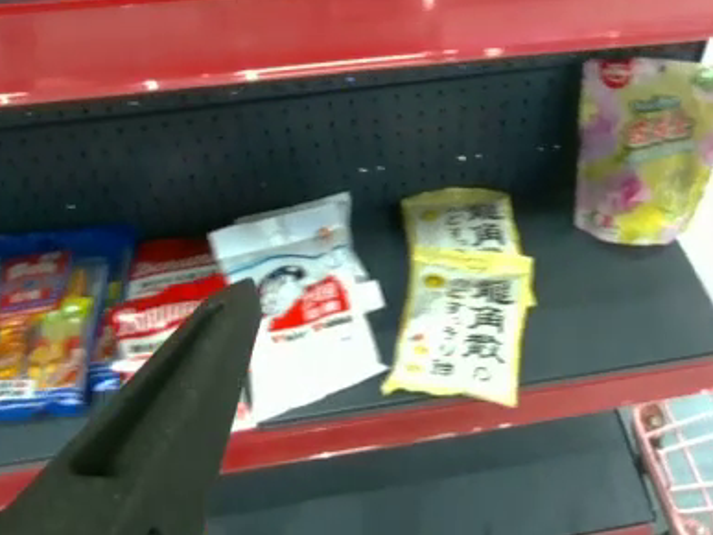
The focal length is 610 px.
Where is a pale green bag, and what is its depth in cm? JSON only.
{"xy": [649, 146], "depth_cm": 66.5}
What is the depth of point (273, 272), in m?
0.65
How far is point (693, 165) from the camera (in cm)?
68.0
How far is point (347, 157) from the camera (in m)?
0.71
